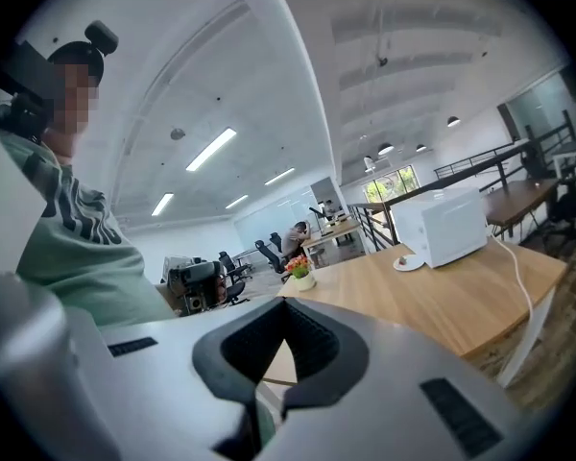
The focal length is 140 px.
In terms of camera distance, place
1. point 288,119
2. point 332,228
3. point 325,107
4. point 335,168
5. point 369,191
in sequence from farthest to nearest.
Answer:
point 369,191 > point 335,168 > point 288,119 > point 332,228 > point 325,107

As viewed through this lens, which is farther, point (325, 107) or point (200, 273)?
point (325, 107)

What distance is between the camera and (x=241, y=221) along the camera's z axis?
6712 millimetres

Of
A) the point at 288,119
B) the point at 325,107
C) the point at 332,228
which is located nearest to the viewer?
the point at 325,107

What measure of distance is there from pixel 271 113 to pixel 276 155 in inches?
80.72

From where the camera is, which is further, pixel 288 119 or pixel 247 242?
pixel 247 242

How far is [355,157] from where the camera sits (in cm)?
624.7

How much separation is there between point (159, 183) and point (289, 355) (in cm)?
486.7

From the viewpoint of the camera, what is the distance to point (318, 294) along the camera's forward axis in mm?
694

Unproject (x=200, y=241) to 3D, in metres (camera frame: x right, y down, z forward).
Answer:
(-3.449, 0.453, 5.146)

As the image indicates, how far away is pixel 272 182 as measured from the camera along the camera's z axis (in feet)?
19.873

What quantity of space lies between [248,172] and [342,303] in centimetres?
562.5

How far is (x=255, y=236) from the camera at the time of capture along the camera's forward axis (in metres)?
6.544

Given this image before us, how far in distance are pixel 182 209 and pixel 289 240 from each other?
4.453 metres

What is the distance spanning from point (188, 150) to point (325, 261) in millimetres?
4226

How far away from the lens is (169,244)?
403.7 centimetres

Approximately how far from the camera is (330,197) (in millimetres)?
5506

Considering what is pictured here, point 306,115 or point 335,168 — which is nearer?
point 306,115

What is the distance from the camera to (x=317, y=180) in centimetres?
553.2

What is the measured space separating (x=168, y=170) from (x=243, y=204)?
3.840m

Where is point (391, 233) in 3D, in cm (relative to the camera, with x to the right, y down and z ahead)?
(91.8, 3.6, 112.6)

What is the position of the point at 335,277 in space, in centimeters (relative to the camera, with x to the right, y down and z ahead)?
(27.7, 27.3, 80.1)

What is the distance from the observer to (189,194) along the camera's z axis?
4632 mm
